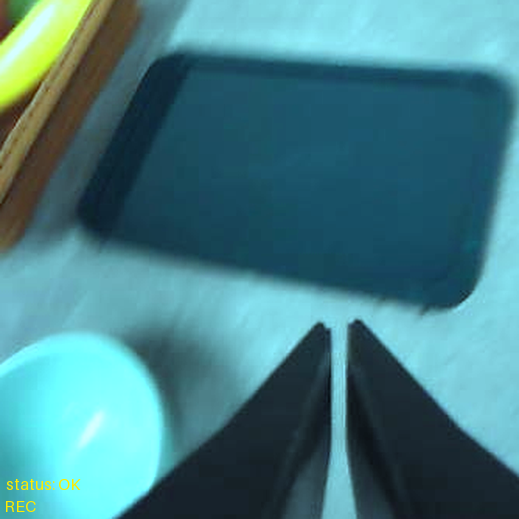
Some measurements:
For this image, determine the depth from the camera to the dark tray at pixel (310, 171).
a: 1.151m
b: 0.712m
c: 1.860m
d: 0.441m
d: 0.441m

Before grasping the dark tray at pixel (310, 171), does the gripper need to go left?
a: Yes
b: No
a: Yes

